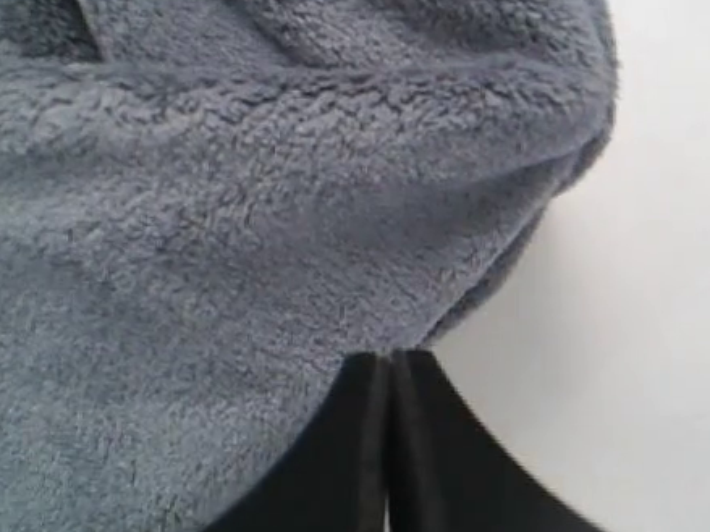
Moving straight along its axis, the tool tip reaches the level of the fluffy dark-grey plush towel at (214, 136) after 3.6 centimeters.
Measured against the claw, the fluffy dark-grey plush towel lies left.
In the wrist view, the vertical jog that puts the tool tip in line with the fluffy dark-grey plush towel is 3.8 centimeters up.
